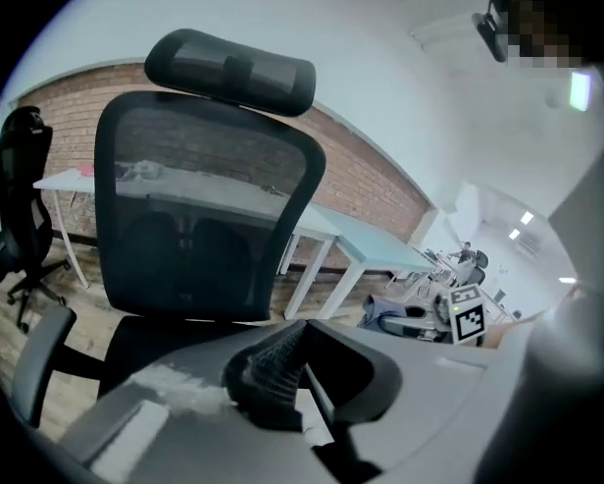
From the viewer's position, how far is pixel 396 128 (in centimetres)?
95.0

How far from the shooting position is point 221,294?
31.9 centimetres

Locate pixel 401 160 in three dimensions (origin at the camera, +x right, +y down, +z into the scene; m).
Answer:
(0.930, -0.772, 1.138)

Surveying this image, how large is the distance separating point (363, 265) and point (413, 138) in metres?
1.41

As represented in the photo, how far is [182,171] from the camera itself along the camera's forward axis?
0.22m

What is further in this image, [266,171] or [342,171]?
[342,171]

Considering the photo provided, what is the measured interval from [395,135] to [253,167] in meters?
1.38

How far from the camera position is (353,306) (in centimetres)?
138.0

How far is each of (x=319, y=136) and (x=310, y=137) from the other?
868mm

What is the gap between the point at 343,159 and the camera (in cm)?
111.6

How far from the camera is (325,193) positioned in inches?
48.54

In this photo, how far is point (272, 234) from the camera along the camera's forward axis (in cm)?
32.8

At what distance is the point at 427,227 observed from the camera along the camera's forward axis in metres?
1.88

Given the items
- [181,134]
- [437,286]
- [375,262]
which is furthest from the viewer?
[437,286]

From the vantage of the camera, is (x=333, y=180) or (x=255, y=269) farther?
(x=333, y=180)

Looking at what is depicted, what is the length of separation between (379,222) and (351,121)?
116.0cm

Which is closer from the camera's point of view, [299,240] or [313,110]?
[313,110]

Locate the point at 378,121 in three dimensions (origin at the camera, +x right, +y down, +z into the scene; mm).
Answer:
(593, -942, 889)

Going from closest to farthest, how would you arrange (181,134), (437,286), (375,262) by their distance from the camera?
(181,134) < (375,262) < (437,286)

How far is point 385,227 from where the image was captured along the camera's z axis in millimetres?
1723

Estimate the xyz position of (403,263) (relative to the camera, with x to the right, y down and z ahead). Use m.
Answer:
(0.569, 0.118, 0.729)

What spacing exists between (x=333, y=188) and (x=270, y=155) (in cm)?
105.4

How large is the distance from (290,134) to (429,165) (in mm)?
1895
